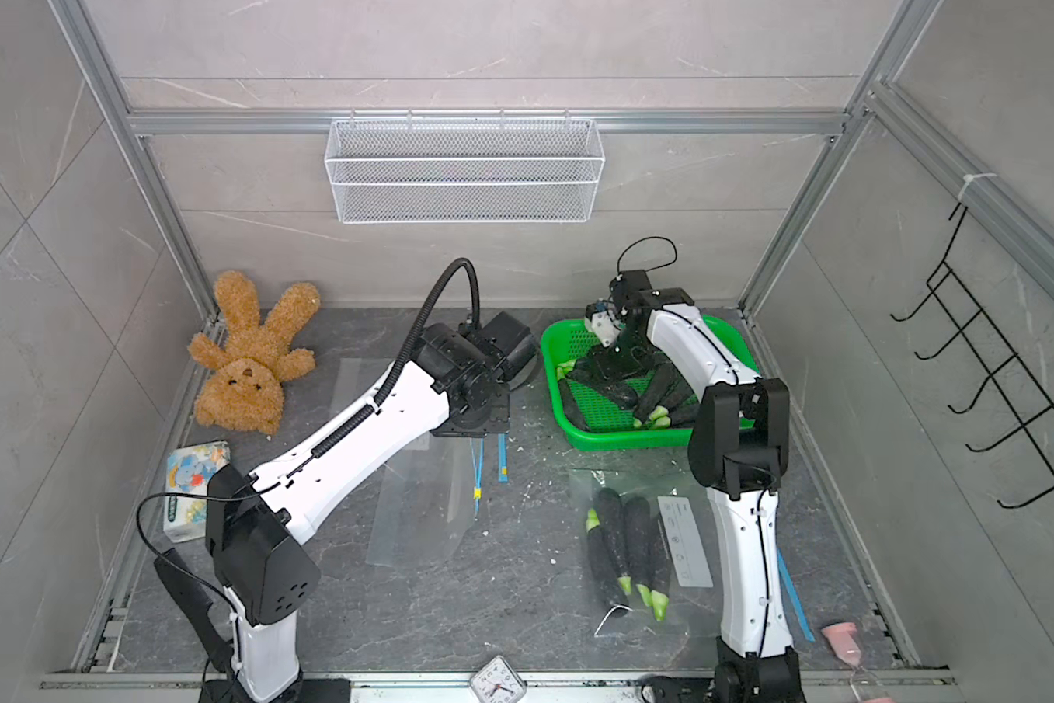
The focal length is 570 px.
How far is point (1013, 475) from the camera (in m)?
0.70
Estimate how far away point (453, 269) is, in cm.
61.0
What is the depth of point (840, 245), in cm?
99.9
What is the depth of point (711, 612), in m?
0.84
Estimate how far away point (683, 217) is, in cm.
109.9
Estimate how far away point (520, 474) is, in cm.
97.9
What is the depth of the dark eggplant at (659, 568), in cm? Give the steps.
Actual size: about 15.2 cm
Endpoints: (659, 515), (659, 622)
Size in pixels = 622 - 515 = 107 px
Distance = focal length * actual size / size in pixels = 570 * 15.2 / 107 = 81.0 cm
